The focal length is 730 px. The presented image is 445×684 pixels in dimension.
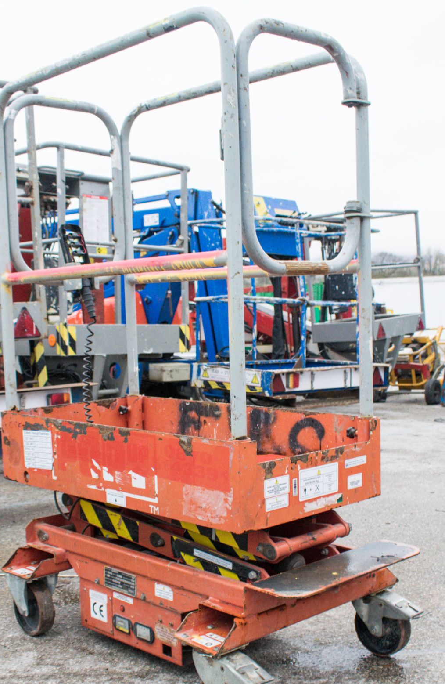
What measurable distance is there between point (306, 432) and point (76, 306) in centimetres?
616

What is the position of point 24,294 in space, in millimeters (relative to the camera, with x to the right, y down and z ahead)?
(-1551, -371, 5697)

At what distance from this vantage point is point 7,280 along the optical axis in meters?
3.14

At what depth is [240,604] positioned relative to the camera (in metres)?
2.35

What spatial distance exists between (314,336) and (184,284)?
13.3 ft

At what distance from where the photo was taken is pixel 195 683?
263cm

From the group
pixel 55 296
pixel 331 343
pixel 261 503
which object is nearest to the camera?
pixel 261 503

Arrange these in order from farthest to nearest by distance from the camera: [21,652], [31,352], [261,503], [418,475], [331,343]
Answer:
[331,343] → [418,475] → [31,352] → [21,652] → [261,503]

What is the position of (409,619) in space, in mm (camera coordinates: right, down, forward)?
(701, 1038, 2702)

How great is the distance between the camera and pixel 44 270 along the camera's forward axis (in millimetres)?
3073

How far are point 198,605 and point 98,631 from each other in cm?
66

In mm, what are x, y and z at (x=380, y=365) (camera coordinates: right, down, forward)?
(1976, 294, 9156)

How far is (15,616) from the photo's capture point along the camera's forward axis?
3265 millimetres

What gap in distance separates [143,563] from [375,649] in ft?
3.20

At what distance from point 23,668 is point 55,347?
9.15 ft

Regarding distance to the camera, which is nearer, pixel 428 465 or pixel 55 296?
pixel 428 465

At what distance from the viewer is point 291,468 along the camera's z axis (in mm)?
2456

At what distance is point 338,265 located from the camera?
2.54m

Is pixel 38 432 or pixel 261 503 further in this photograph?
pixel 38 432

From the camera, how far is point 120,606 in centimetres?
284

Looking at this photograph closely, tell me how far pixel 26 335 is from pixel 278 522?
2867mm

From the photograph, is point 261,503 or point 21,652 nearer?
point 261,503

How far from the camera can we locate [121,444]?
106 inches
